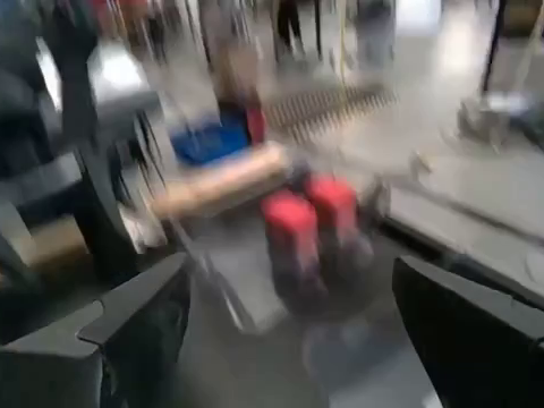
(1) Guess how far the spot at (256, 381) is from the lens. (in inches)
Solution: Approximately 15.3 inches
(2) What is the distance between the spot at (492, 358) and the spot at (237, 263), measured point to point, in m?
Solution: Approximately 0.508 meters
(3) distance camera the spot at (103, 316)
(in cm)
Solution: Approximately 6.6 centimeters
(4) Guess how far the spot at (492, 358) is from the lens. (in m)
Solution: Approximately 0.068 meters
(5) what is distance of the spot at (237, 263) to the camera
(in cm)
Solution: Approximately 56.4 centimeters
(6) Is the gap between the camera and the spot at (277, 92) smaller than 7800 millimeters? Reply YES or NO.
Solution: YES
